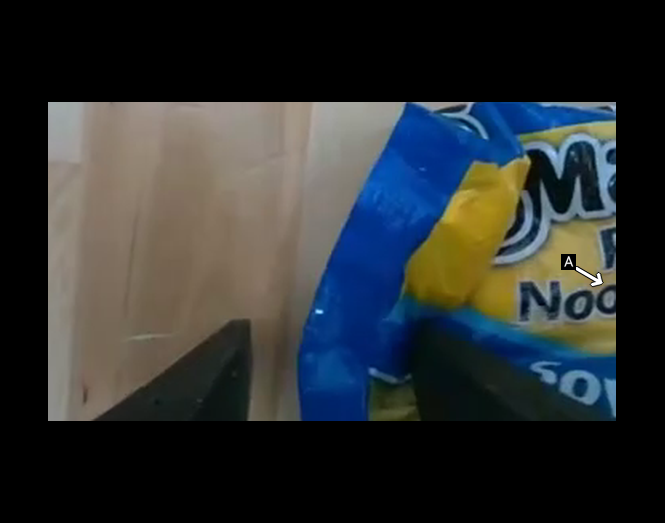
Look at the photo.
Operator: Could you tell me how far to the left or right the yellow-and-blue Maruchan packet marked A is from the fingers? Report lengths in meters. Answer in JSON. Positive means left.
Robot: {"left_m": -0.045}
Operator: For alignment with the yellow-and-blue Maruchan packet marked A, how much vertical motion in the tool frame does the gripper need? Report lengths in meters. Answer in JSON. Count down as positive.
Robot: {"down_m": -0.020}
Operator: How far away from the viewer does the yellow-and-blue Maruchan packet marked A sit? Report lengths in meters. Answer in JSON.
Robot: {"answer_m": 0.089}
